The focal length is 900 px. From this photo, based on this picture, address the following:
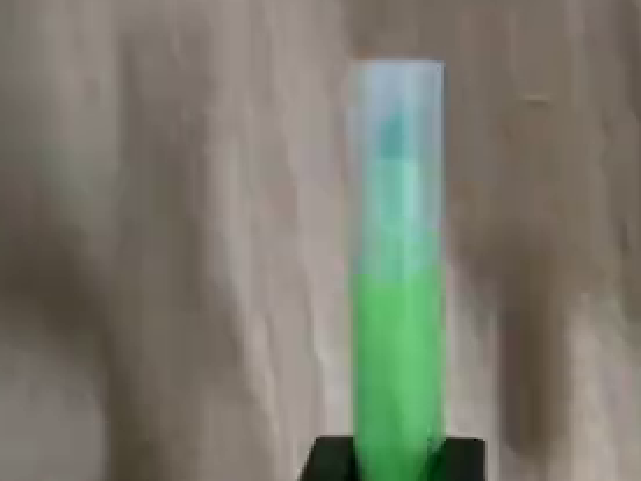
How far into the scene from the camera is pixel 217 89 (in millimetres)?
202

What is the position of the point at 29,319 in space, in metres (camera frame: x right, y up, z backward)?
(-0.067, -0.018, -0.224)

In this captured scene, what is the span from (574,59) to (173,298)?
0.348ft

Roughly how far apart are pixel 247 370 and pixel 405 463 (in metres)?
0.07

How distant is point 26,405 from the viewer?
23.0 cm

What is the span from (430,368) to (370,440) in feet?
0.05

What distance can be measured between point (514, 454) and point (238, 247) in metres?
0.08

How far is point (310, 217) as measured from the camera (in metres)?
0.20

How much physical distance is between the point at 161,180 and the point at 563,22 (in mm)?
96

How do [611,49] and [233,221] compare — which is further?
[233,221]

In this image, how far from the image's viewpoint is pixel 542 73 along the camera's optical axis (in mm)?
181

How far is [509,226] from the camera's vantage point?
7.45 inches

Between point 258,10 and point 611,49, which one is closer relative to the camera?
point 611,49

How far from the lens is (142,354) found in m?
0.22

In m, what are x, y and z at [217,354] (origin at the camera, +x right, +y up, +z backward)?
(-0.023, -0.026, -0.217)

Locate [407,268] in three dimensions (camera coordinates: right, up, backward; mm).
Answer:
(15, -5, -157)

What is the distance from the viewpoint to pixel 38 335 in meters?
0.23

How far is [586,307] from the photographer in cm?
18.8

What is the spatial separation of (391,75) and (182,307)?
0.09 meters

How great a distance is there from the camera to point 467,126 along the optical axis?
0.19 meters
